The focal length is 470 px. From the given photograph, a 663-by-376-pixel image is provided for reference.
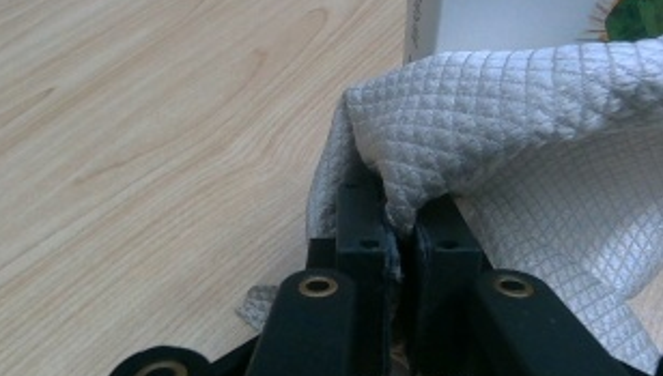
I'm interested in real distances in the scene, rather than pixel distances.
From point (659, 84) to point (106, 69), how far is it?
0.216 m

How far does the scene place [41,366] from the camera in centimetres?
13.5

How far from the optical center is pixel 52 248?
16.0cm

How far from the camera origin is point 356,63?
0.209m

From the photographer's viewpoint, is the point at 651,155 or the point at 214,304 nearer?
the point at 651,155

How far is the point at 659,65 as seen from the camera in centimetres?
7.2

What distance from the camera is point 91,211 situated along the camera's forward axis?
0.550ft

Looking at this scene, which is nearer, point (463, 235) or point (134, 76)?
point (463, 235)

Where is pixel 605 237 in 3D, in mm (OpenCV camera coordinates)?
(60, 11, 100)

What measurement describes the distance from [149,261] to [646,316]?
0.502 ft

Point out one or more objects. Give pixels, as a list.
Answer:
- cloth (575,142)

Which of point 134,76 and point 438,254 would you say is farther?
point 134,76

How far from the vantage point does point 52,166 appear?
183mm

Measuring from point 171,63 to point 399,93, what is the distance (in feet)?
0.526

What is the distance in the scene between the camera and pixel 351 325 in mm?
63

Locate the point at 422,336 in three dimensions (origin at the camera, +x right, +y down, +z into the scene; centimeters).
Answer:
(1.6, 2.5, 7.9)

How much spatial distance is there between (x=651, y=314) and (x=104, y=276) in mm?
168

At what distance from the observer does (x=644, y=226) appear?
0.340 ft
